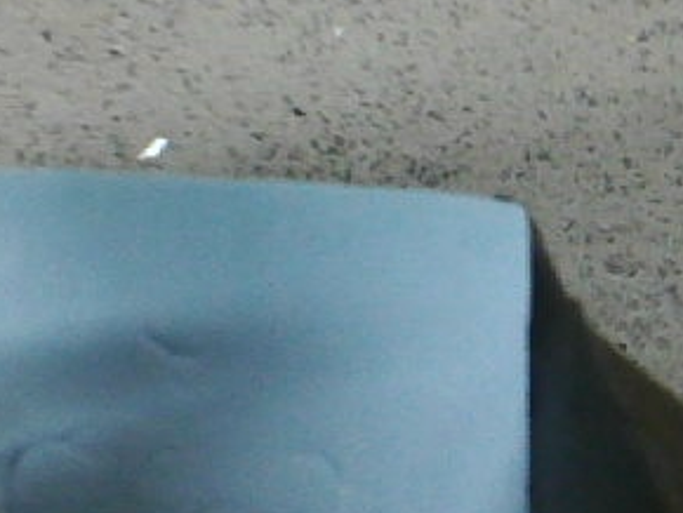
Input: Estimate how far from the lens pixel (x=262, y=358) is. Measure in cm.
Output: 10.1 cm
Input: Estimate how far from the lens pixel (x=408, y=340) is. Measure in cm.
Output: 10.4 cm
Input: Estimate how far from the lens pixel (x=227, y=97) is. Measure in cm.
Output: 26.1 cm
Input: Estimate how far from the lens pixel (x=491, y=149) is. Measure in cm.
Output: 27.0 cm
Input: Estimate how far from the lens pixel (x=347, y=95) is. Measure in cm.
Output: 26.7 cm
Input: Estimate how far from the lens pixel (x=667, y=12) is. Measure in cm.
Output: 28.8 cm
Input: How far does pixel (x=465, y=3) lie from the point of view of this shot? Measure in cm.
Output: 27.8 cm
Input: Estimate the distance that separates pixel (x=408, y=340) and pixel (x=347, y=95). Measure in cm.
Output: 16.9 cm
